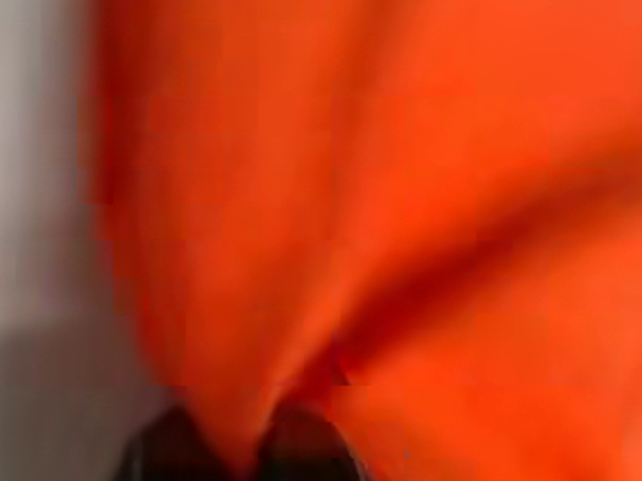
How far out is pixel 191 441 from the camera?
76mm

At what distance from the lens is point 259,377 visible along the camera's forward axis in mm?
85

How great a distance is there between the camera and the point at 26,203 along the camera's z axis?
93 mm

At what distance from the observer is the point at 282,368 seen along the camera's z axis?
0.09m
